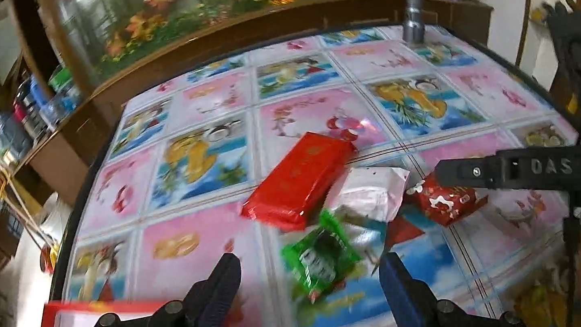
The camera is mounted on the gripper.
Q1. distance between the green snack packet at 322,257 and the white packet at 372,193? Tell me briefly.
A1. About 2.3 in apart.

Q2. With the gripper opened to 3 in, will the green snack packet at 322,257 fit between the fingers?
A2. yes

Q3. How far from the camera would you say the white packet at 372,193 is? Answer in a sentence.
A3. I'd say 7.0 in.

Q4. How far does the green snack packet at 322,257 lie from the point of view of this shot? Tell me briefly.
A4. About 6.4 in.

